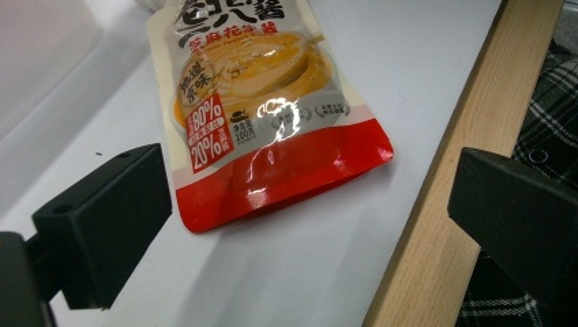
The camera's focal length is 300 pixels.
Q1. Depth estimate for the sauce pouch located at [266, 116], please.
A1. around 12.0 cm

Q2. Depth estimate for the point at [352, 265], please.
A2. around 11.2 cm

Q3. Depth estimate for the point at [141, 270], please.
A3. around 11.9 cm

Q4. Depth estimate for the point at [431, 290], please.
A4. around 10.6 cm

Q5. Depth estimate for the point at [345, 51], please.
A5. around 15.7 cm

